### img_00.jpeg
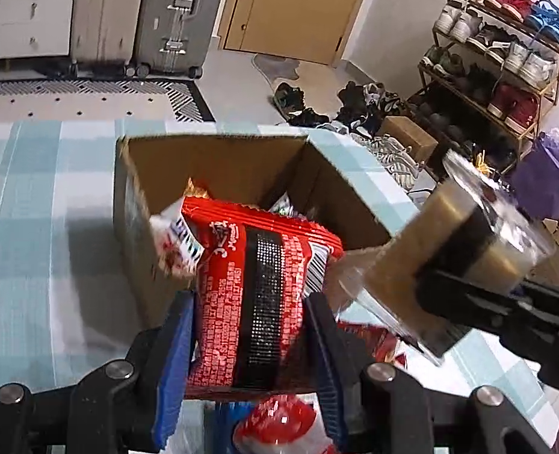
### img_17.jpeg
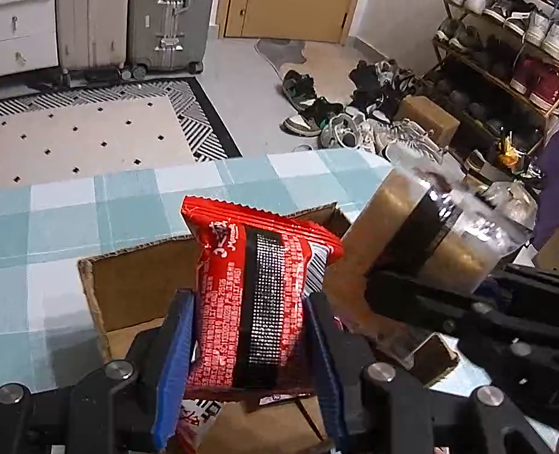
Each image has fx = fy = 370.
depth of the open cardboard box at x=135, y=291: 9.6 inches.
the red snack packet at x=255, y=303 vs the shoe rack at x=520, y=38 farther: The shoe rack.
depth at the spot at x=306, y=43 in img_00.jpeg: 90.9 inches.
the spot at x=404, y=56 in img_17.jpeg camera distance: 78.9 inches.
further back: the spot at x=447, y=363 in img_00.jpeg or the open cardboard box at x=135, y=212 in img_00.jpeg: The spot at x=447, y=363 in img_00.jpeg.
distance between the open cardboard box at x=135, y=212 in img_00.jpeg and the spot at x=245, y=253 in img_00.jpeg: 6.3 inches.
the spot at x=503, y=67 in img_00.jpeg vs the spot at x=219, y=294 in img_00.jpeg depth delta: 44.5 inches.
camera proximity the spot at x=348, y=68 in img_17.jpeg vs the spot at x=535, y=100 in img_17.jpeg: The spot at x=535, y=100 in img_17.jpeg.
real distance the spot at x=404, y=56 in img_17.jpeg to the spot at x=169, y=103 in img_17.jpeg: 58.3 inches.
